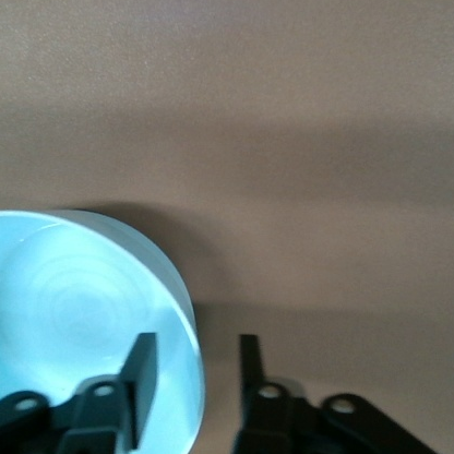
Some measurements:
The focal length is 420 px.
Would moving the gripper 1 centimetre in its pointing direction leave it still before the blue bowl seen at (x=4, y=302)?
Yes.
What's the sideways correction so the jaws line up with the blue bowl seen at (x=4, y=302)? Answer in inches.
Estimate: 3.4 inches left.
